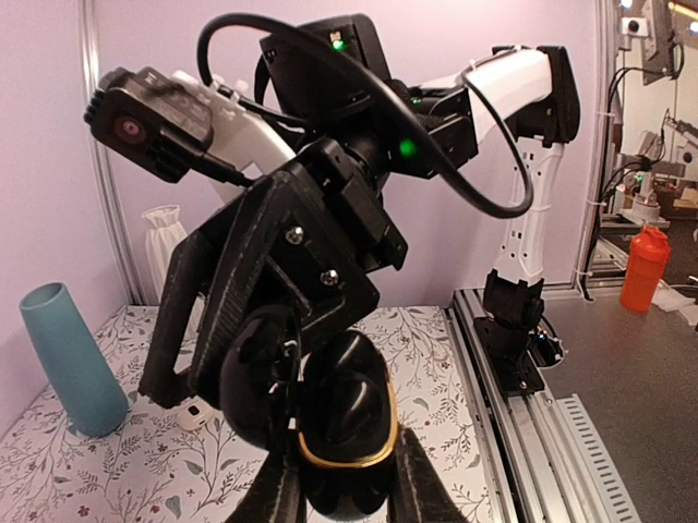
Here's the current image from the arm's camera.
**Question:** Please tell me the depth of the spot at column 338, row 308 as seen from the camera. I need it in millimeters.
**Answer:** Its depth is about 139 mm.

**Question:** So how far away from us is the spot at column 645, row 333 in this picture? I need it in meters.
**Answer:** The camera is 0.538 m from the spot at column 645, row 333.

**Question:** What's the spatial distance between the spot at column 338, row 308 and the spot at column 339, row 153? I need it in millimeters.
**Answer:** Estimated: 61 mm.

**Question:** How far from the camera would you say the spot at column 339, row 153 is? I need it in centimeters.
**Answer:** Somewhere near 14.3 cm.

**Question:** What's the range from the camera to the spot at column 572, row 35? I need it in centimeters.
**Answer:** 52.5 cm or so.

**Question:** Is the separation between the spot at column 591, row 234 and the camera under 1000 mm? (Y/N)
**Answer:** Y

